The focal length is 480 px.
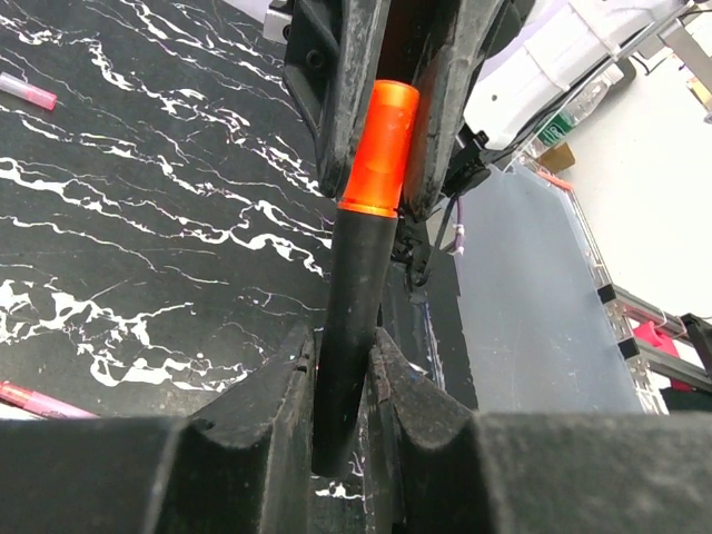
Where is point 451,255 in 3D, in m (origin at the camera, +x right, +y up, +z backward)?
(0.124, 0.015, -0.633)

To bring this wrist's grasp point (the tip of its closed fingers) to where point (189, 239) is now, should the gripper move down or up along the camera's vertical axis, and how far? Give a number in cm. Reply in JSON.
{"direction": "up", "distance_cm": 4.2}

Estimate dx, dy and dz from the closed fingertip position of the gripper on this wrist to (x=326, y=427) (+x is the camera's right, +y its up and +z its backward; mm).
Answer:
(-3, -23, 23)

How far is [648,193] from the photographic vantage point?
2.47m

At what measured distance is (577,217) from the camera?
1012mm

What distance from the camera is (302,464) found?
0.08 metres

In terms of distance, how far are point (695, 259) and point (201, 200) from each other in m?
2.45

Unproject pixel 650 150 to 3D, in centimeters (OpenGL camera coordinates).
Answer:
(154.3, 60.9, -253.3)

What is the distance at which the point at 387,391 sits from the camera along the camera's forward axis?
0.293ft

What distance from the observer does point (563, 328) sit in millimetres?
713

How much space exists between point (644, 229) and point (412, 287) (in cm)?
233.6

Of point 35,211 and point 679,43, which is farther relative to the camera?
point 679,43

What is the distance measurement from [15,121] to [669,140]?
2.88m

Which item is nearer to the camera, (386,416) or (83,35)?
(386,416)

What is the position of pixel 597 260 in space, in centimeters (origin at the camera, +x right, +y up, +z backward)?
(47.7, 1.2, -95.2)

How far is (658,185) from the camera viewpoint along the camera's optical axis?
2446 mm

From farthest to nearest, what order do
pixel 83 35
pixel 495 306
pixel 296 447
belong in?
pixel 495 306 → pixel 83 35 → pixel 296 447

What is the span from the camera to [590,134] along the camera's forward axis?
9.295 feet

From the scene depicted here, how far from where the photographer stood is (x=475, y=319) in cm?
59.0

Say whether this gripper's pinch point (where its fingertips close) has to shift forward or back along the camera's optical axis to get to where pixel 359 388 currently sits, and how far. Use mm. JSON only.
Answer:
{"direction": "back", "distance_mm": 22}

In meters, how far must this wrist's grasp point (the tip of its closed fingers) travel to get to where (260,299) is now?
0.28

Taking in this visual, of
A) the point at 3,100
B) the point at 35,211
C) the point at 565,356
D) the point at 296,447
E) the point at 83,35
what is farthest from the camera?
the point at 565,356

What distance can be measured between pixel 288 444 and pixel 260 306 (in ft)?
1.16

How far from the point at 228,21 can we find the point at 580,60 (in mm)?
427

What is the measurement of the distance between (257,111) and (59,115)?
0.706 feet

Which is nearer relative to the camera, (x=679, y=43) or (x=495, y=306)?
(x=495, y=306)

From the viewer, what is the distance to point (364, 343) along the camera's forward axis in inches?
4.86
